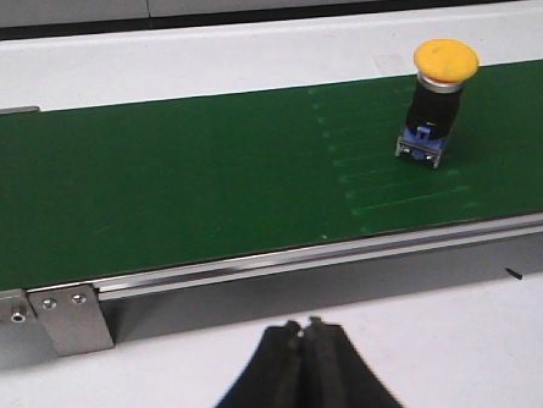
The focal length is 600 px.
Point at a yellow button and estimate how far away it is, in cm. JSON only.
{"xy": [443, 59], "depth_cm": 33.8}
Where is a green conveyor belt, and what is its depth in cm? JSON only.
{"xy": [48, 198], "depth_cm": 36.8}
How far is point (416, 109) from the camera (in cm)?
36.3
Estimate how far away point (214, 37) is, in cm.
60.2
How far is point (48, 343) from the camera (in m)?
0.38
